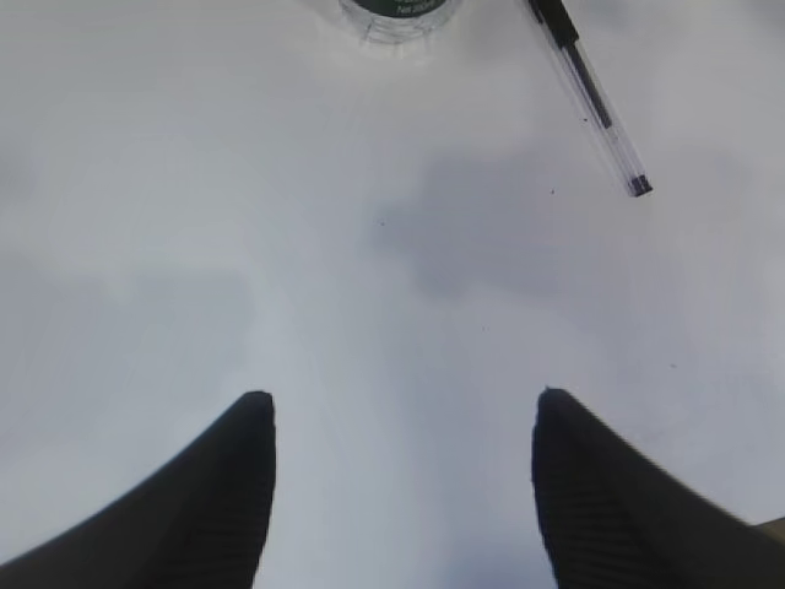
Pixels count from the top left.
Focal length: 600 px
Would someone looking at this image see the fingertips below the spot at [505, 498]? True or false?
False
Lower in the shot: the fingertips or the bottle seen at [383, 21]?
The fingertips
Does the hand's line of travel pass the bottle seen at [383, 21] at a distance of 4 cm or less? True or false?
False
